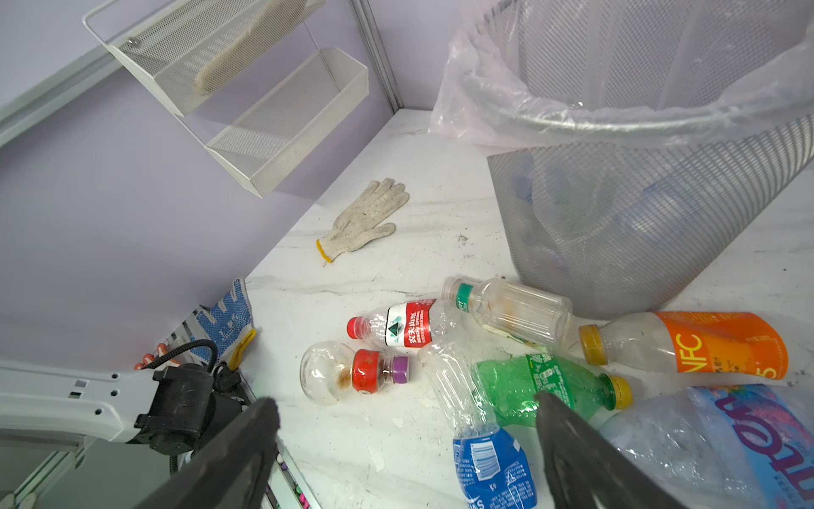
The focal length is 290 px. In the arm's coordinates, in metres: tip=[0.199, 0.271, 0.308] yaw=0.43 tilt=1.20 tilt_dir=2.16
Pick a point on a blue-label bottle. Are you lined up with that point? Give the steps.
Blue-label bottle: pixel (493, 467)
Going straight down, the gripper lands at: (494, 470)
Gap right in the image ≈ 0.000 m
Gap up in the image ≈ 0.001 m
Image right, in the arm's axes = (cos(yaw), sin(yaw)) = (cos(0.43), sin(0.43)) = (0.909, 0.417)
Image up, in the arm's axes = (-sin(yaw), cos(yaw)) = (-0.417, 0.909)
Move = gap right * image right + gap up * image up = 0.000 * (0.909, 0.417) + 0.001 * (-0.417, 0.909) = (0.000, 0.001) m
New position = tip + move = (0.199, 0.271) + (0.000, 0.001) = (0.199, 0.272) m
Length of the move = sqrt(0.000^2 + 0.001^2) = 0.001 m
Lined up (within 0.02 m)? 0.001 < 0.02, so yes
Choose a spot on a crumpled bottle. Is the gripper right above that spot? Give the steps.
Crumpled bottle: pixel (726, 440)
Going straight down, the gripper lands at: (494, 470)
Gap right in the image ≈ 0.184 m
Gap up in the image ≈ 0.012 m
Image right, in the arm's axes = (cos(yaw), sin(yaw)) = (cos(0.43), sin(0.43)) = (0.909, 0.417)
Image up, in the arm's axes = (-sin(yaw), cos(yaw)) = (-0.417, 0.909)
Move = gap right * image right + gap up * image up = 0.184 * (0.909, 0.417) + 0.012 * (-0.417, 0.909) = (0.162, 0.088) m
New position = tip + move = (0.199, 0.271) + (0.162, 0.088) = (0.361, 0.359) m
Length of the move = sqrt(0.162^2 + 0.088^2) = 0.184 m
Lined up (within 0.02 m)? 0.184 >= 0.02, so no
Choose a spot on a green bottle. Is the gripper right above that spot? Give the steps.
Green bottle: pixel (519, 392)
Going straight down, the gripper lands at: (494, 470)
Gap right in the image ≈ 0.038 m
Gap up in the image ≈ 0.059 m
Image right, in the arm's axes = (cos(yaw), sin(yaw)) = (cos(0.43), sin(0.43)) = (0.909, 0.417)
Image up, in the arm's axes = (-sin(yaw), cos(yaw)) = (-0.417, 0.909)
Move = gap right * image right + gap up * image up = 0.038 * (0.909, 0.417) + 0.059 * (-0.417, 0.909) = (0.010, 0.069) m
New position = tip + move = (0.199, 0.271) + (0.010, 0.069) = (0.209, 0.340) m
Length of the move = sqrt(0.010^2 + 0.069^2) = 0.070 m
Lined up (within 0.02 m)? 0.070 >= 0.02, so no
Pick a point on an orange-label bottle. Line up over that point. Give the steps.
Orange-label bottle: pixel (705, 344)
Going straight down, the gripper lands at: (494, 470)
Gap right in the image ≈ 0.206 m
Gap up in the image ≈ 0.079 m
Image right, in the arm's axes = (cos(yaw), sin(yaw)) = (cos(0.43), sin(0.43)) = (0.909, 0.417)
Image up, in the arm's axes = (-sin(yaw), cos(yaw)) = (-0.417, 0.909)
Move = gap right * image right + gap up * image up = 0.206 * (0.909, 0.417) + 0.079 * (-0.417, 0.909) = (0.154, 0.158) m
New position = tip + move = (0.199, 0.271) + (0.154, 0.158) = (0.353, 0.429) m
Length of the move = sqrt(0.154^2 + 0.158^2) = 0.221 m
Lined up to begin with (within 0.02 m)? 0.221 >= 0.02, so no
